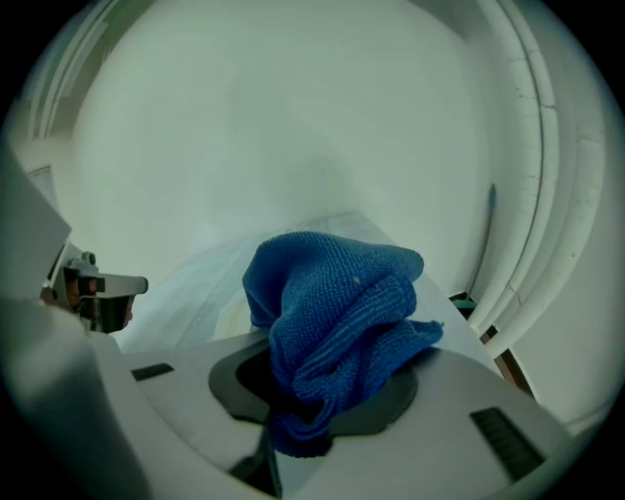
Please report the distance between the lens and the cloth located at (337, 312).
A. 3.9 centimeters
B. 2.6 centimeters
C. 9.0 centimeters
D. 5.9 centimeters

D. 5.9 centimeters

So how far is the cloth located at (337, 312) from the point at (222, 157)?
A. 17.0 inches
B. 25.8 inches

B. 25.8 inches

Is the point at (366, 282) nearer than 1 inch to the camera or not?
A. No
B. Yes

A. No

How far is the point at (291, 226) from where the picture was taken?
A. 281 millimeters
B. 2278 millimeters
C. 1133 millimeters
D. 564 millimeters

D. 564 millimeters

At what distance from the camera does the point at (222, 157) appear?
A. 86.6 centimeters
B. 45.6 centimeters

B. 45.6 centimeters

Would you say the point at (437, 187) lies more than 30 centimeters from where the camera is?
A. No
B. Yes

B. Yes

